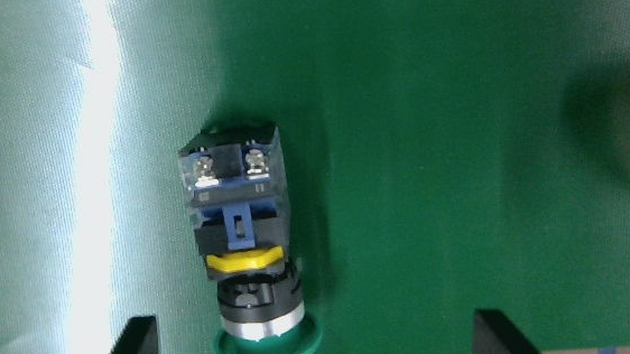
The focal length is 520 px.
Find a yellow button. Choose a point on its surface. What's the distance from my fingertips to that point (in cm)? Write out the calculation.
Where the fingertips would meet: at (311, 324), depth: about 16.0 cm
Yellow button: at (232, 262), depth: about 16.3 cm
Forward = object depth - fingertip depth = 16.3 - 16.0 = 0.3 cm
Right of the fingertips: about -2.5 cm
Down from the fingertips: about -1.8 cm
Total distance = sqrt(forward^2 + right^2 + down^2) = sqrt(0.3^2 + (-2.5)^2 + (-1.8)^2) = 3.1 cm
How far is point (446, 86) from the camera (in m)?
0.18
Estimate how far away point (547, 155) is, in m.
0.18
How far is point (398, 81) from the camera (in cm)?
17.7
